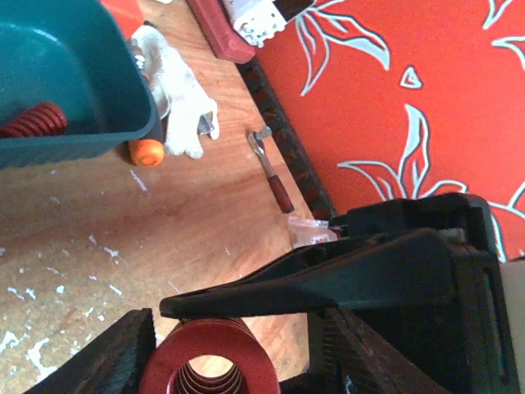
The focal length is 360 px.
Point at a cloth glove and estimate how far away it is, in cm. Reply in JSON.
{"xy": [180, 98], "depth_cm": 43.6}
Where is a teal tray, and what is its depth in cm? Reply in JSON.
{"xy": [24, 38], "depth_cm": 33.1}
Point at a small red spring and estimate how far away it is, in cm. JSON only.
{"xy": [45, 119], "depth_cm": 28.0}
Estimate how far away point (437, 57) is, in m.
0.617
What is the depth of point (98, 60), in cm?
35.5
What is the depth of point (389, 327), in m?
0.118
